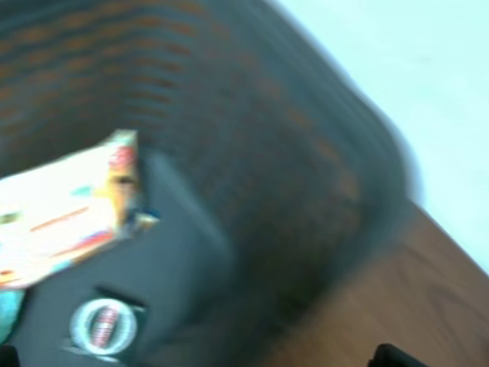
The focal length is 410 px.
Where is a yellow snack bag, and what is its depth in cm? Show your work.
Location: (40, 218)
Opposite edges: (32, 169), (70, 264)
Apparent size = sqrt((70 - 32)**2 + (264 - 169)**2) = 102 px
Actual size ~ 10.2 cm
Depth = focal length * actual size / apparent size = 410 * 10.2 / 102 = 41.0 cm
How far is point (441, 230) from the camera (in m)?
0.64
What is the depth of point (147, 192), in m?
0.51
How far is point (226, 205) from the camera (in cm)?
47.9
